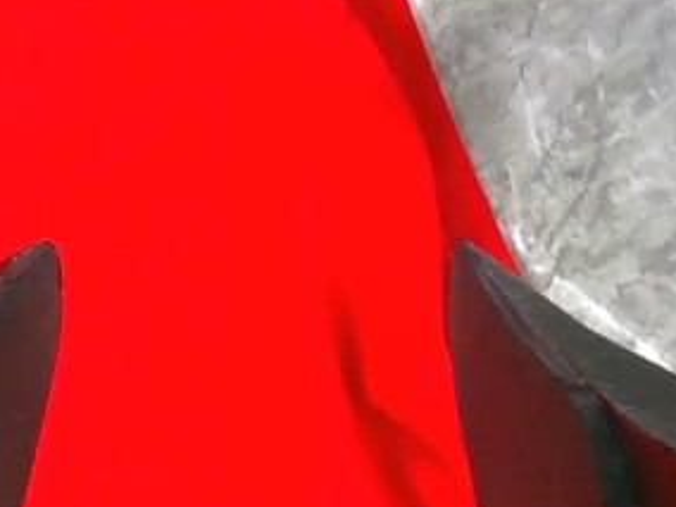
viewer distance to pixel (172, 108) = 23.0 centimeters.
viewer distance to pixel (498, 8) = 22.3 centimeters.
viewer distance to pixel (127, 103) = 23.0 centimeters.
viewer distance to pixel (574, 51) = 22.5 centimeters.
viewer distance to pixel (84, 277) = 24.1 centimeters.
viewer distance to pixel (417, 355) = 24.2 centimeters.
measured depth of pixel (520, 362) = 10.6 centimeters.
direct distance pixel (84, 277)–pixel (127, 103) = 4.7 centimeters.
